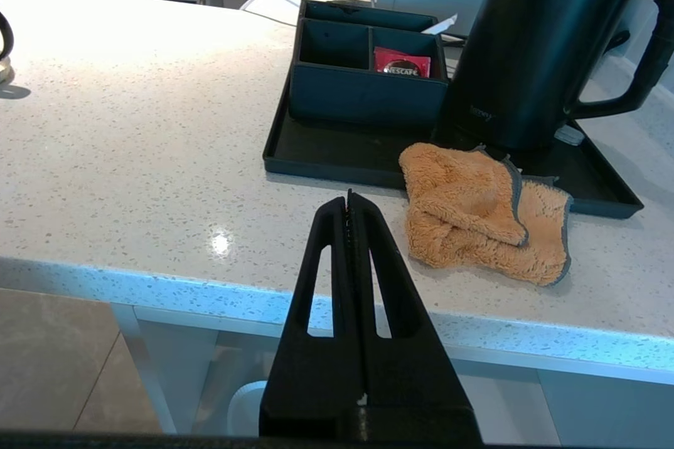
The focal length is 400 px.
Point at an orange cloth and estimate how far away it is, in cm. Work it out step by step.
Pixel: (475, 210)
Endpoints: (408, 199), (566, 226)
Size in the image = sqrt((566 - 408)^2 + (226 - 199)^2) = 160 px
Actual size ≈ 11.6 cm
Depth = focal length * actual size / size in the image = 400 * 11.6 / 160 = 29.0 cm
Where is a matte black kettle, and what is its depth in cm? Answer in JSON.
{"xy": [526, 66], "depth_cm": 37.2}
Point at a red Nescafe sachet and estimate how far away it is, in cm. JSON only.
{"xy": [402, 62], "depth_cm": 44.0}
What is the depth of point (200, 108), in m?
0.425
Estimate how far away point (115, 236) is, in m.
0.283
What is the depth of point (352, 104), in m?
0.411
